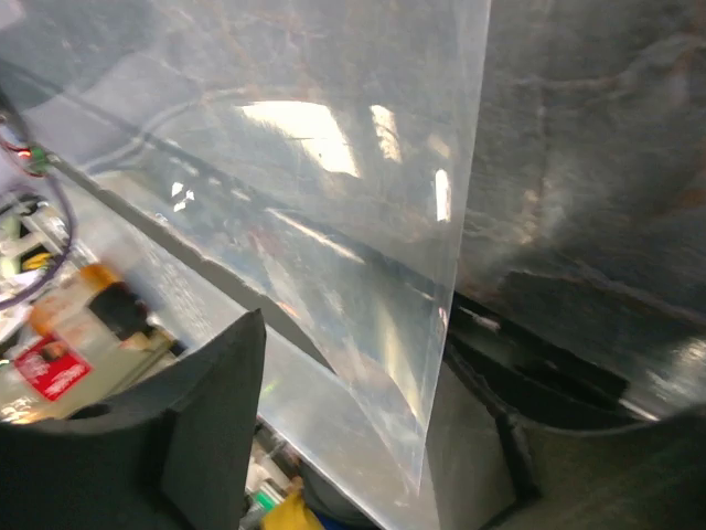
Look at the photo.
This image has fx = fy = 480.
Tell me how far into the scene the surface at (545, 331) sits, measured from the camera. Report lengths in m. Roughly 0.112 m.
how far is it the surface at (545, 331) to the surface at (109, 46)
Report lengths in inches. Roughly 6.9 in.
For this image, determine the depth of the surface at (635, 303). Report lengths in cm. Roughly 8.8 cm.
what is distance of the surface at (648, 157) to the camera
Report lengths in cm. Roughly 6.9 cm.
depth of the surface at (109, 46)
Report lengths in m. Roughly 0.172 m.
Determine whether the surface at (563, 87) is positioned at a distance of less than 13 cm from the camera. Yes.
